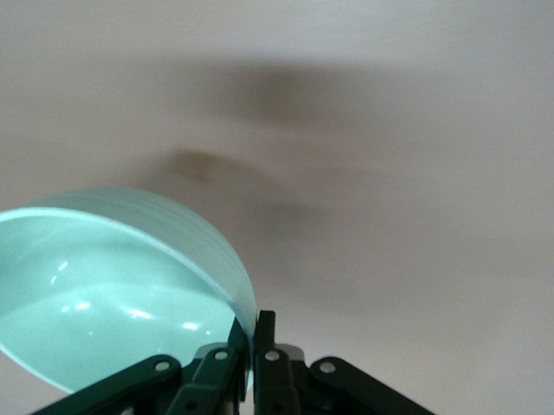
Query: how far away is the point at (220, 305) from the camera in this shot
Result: 192 millimeters.
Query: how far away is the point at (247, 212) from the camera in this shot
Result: 263 millimeters.
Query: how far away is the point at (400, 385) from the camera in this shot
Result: 335 millimeters.
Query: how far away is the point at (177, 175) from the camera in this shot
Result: 255 millimeters.
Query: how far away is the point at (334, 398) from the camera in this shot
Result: 101 millimeters.
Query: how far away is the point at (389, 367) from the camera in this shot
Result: 325 millimeters.
